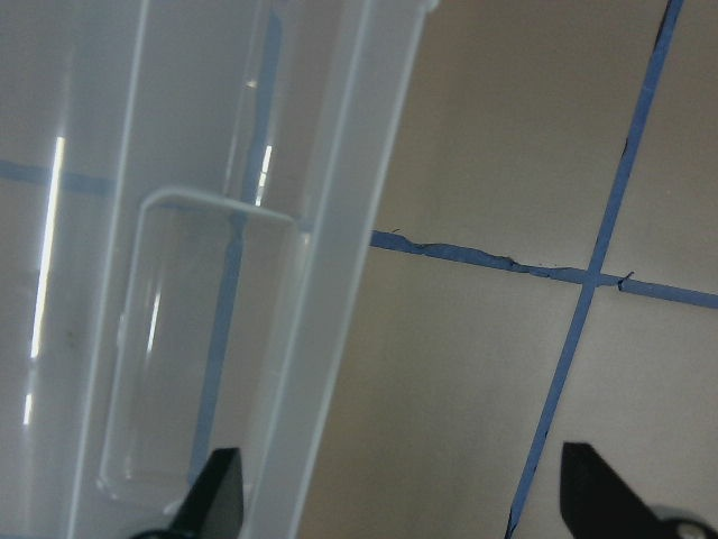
> Straight-line distance, the surface at [462, 320] to the surface at [589, 403] (centimetres)?
12.5 cm
> Of the surface at [283, 265] and the surface at [589, 403], which lies nearer to the camera?
the surface at [283, 265]
> How far does the surface at [618, 217] lie from the point of view of this shot (centimetres)?
35.1 cm
